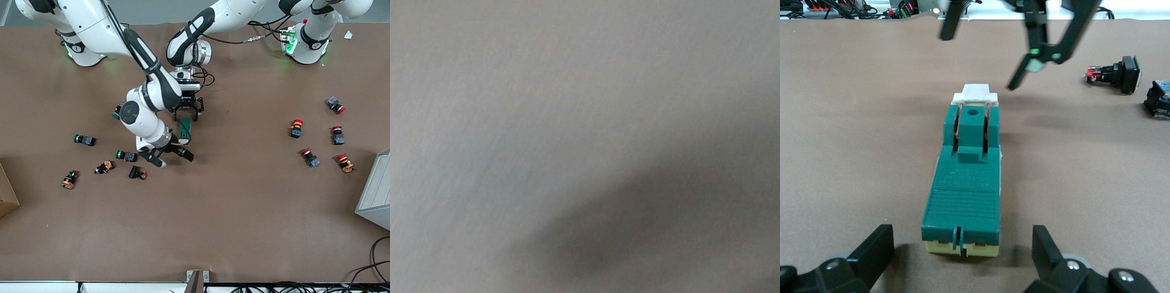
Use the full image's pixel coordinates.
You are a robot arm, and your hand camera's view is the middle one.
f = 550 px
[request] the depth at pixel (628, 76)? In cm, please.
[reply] I'd say 16.2 cm.
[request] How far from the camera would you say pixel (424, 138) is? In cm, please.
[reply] Close to 18.2 cm.
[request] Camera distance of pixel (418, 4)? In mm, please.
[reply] About 173 mm from the camera.
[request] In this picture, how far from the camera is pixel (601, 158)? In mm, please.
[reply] 169 mm.
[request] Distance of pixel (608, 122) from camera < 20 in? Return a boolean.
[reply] True
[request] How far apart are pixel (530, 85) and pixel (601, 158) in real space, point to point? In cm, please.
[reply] I get 3.2 cm.
